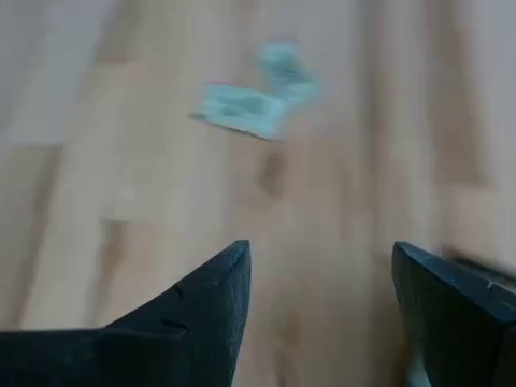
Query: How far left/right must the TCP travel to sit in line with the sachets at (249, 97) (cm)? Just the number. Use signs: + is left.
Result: 4.4
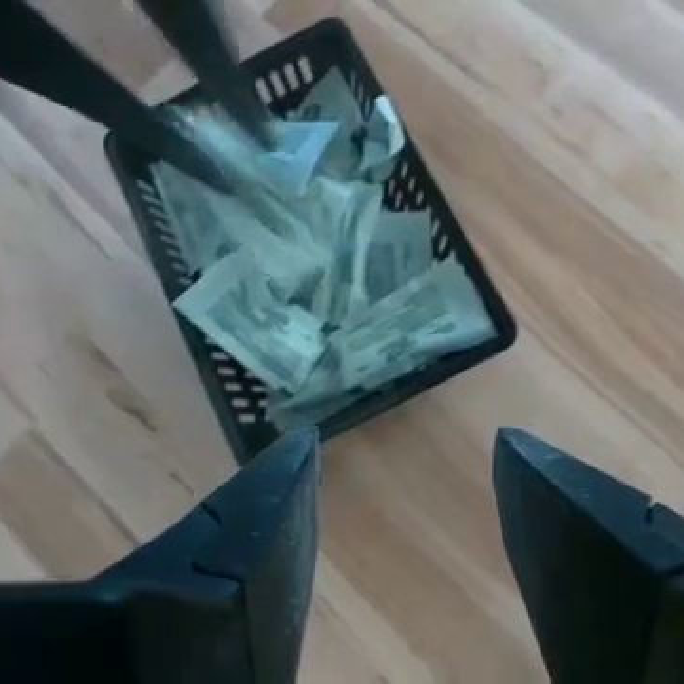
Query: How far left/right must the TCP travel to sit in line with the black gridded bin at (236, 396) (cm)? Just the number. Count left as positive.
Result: 5.8
